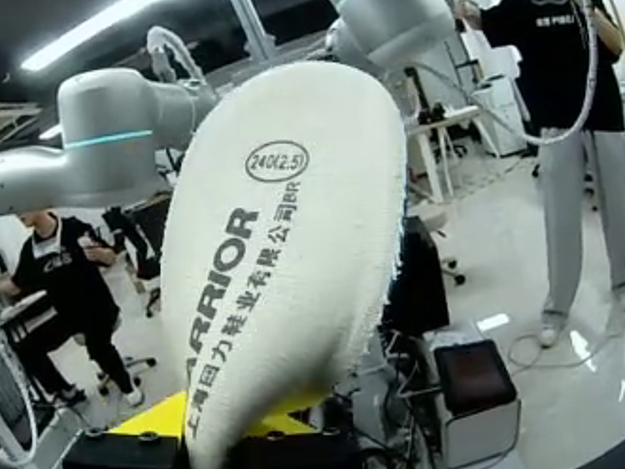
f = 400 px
Tell me the distance between the camera and the spot at pixel (489,441). (in centimeters) 93.0 cm
From this vantage point, how far off is the spot at pixel (391,403) (centimeters)? 110.7 cm
Estimate the distance between the camera and the spot at pixel (97,348). (in centimeters) 184.0 cm
distance from camera to the spot at pixel (97,133) (centimeters)? 42.5 cm
need distance the spot at pixel (489,441) to the spot at pixel (97,348)
(in centimeters) 189.0 cm
Which is further off, the spot at pixel (512,258) or the spot at pixel (323,129)? The spot at pixel (512,258)
